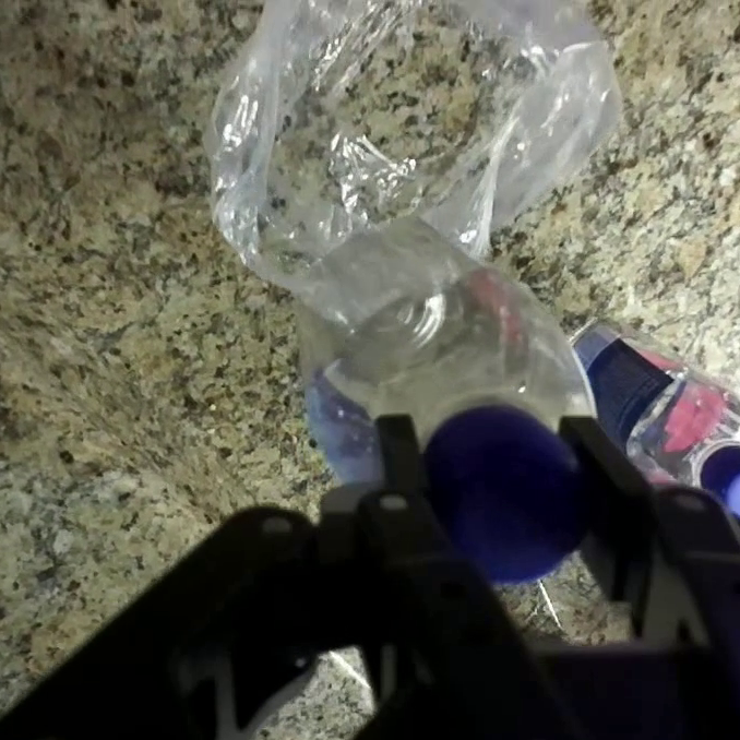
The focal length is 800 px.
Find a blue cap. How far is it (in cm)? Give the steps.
Location: (498, 460)
Opposite edges: (442, 424), (567, 553)
Size in the image = √((567 - 442)² + (553 - 424)²) = 180 px
Physical size ≈ 3.4 cm
Depth = focal length × physical size / size in the image = 800 × 3.4 / 180 = 15.1 cm
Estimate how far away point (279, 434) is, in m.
0.529
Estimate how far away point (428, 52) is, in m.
0.453
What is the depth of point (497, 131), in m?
0.450
